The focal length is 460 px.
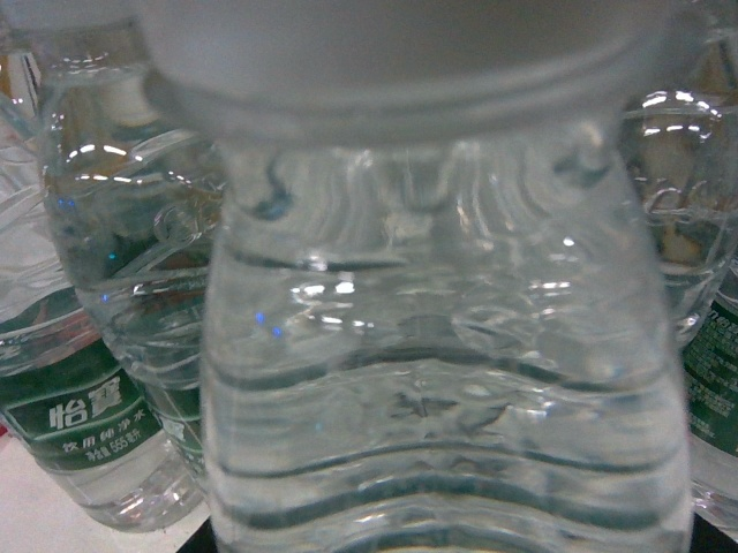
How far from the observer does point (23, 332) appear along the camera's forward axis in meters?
0.143

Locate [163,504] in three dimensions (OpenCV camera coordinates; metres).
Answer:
(-0.100, 0.100, 0.213)

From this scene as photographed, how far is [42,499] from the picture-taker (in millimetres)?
241

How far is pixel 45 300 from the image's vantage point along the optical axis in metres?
0.141

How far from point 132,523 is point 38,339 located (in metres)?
0.119

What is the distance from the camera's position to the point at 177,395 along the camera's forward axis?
0.139 meters

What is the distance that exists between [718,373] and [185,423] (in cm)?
16.9

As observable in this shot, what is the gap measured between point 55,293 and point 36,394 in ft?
0.130

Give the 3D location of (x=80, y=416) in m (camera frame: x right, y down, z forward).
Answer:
(-0.107, 0.046, 0.164)

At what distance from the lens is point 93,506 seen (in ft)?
0.678

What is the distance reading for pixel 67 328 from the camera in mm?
148

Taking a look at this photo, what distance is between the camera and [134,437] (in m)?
0.182

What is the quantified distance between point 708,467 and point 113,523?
0.833 ft

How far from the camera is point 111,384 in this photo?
16.7 centimetres

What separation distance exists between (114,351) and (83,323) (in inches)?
0.88

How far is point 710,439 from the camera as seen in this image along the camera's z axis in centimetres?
15.6

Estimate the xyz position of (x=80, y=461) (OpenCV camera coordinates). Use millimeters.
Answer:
(-114, 66, 176)
